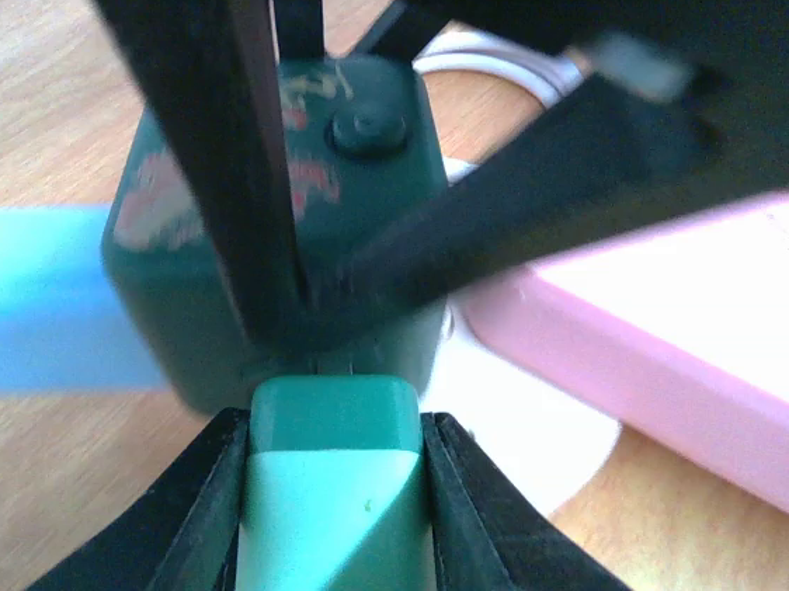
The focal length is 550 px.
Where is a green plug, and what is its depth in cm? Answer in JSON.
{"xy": [333, 437], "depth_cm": 7.8}
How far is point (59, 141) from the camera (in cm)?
23.5
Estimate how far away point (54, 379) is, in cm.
11.5
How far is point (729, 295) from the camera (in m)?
0.105
